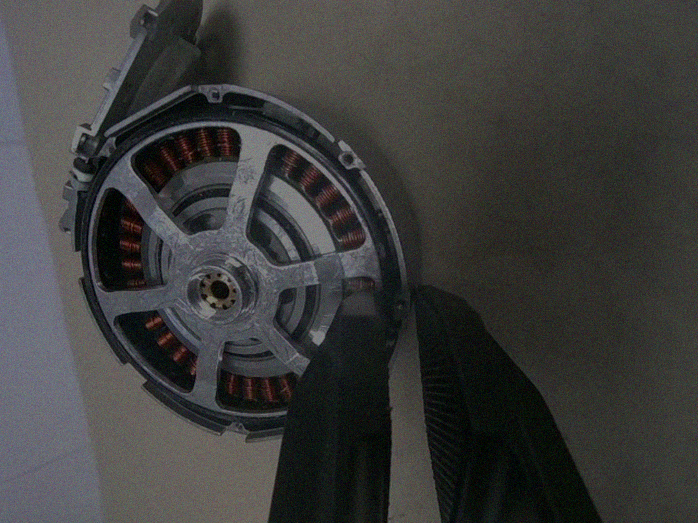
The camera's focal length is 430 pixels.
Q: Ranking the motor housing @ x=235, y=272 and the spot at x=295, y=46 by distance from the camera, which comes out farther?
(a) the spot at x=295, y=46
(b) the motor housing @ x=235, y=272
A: (a) the spot at x=295, y=46
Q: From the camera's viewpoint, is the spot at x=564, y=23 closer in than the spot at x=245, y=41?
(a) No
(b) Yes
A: (b) Yes
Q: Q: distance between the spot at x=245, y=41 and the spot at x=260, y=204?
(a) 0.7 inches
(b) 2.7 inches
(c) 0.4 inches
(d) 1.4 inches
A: (b) 2.7 inches
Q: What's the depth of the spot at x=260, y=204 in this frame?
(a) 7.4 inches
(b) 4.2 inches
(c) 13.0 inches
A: (b) 4.2 inches
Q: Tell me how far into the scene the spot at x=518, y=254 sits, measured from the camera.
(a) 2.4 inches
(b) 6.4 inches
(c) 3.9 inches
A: (c) 3.9 inches
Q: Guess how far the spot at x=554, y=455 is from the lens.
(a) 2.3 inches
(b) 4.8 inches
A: (a) 2.3 inches
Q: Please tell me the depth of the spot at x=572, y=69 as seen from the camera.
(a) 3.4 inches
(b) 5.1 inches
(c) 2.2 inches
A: (a) 3.4 inches
